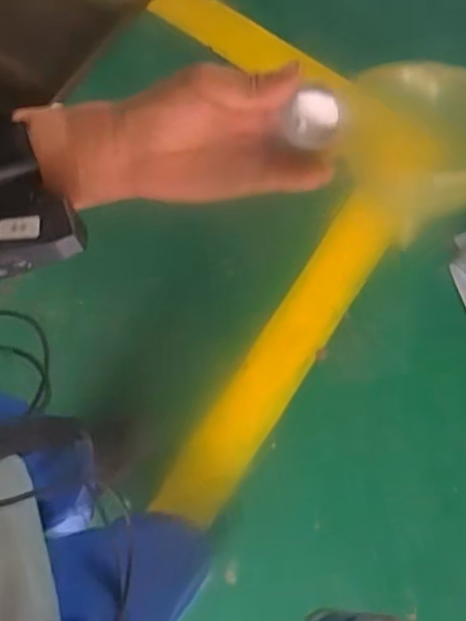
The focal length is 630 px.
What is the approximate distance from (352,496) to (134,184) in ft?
4.085

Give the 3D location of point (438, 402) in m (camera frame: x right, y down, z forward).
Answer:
(0.462, 0.205, 1.409)

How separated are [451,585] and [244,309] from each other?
0.751 metres

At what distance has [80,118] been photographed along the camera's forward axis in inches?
15.01

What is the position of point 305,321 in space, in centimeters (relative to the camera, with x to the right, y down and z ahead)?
(15.7, 2.3, 136.0)

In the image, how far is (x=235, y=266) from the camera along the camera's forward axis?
142.7 cm

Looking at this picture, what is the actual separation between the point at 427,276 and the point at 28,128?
1.123m

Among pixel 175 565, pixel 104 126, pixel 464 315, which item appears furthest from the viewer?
pixel 464 315

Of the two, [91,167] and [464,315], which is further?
[464,315]

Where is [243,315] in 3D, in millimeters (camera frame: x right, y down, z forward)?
(25, 10, 1448)

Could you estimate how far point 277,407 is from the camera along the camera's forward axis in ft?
4.402

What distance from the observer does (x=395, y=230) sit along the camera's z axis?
1.340 m

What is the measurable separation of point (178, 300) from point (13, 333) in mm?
351

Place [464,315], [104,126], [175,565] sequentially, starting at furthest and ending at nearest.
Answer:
[464,315] → [175,565] → [104,126]

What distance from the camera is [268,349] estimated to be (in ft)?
4.486

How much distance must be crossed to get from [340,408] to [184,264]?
19.67 inches

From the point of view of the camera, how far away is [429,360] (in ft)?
4.580

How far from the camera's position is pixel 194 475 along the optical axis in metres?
1.328

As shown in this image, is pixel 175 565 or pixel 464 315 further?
pixel 464 315

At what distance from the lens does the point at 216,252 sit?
1.420m

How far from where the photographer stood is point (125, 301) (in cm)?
143.4

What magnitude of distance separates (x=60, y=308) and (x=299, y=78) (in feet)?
3.807

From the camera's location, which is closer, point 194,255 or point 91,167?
point 91,167
